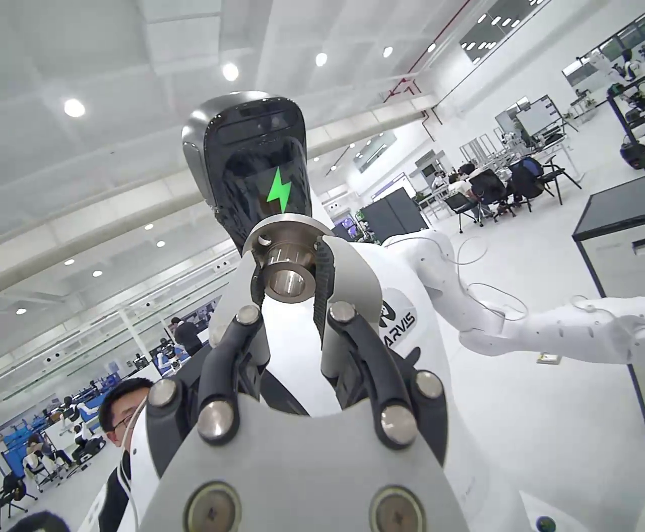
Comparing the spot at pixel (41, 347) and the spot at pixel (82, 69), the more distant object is the spot at pixel (41, 347).
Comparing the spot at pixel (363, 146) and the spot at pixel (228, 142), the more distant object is the spot at pixel (363, 146).
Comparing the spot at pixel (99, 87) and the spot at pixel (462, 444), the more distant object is the spot at pixel (99, 87).
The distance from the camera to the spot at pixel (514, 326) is 48 centimetres.
